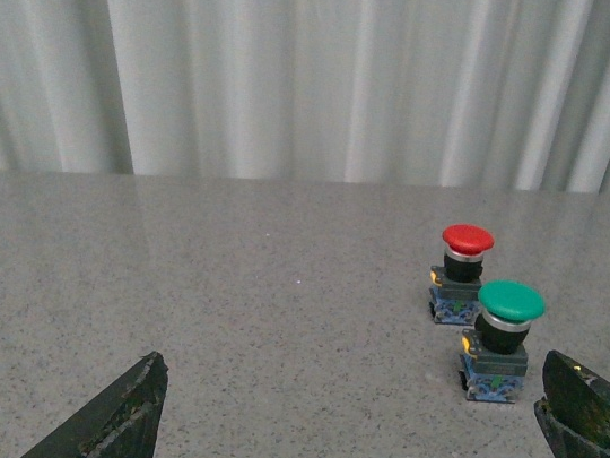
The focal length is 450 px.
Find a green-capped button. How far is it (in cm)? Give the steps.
Location: (508, 300)
Opposite edges: (480, 301), (543, 301)
Span in pixels = 543 - 480 = 63 px
Real span ≈ 3.6 cm
Depth = focal length × real span / span in pixels = 450 × 3.6 / 63 = 25.7 cm
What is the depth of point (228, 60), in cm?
60.5
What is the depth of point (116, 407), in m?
0.078
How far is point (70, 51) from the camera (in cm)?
60.5
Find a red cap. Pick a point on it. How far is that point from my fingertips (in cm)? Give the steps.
Where the fingertips would meet: at (346, 359), depth ≈ 10.2 cm
Red cap: at (469, 240), depth ≈ 33.9 cm
Ahead = object depth - fingertip depth = 33.9 - 10.2 = 23.7 cm
Right of the fingertips ≈ 11.4 cm
Down from the fingertips ≈ -4.0 cm
Straight-line distance = √(ahead² + right² + down²) = √(23.7² + 11.4² + (-4.0)²) = 26.6 cm
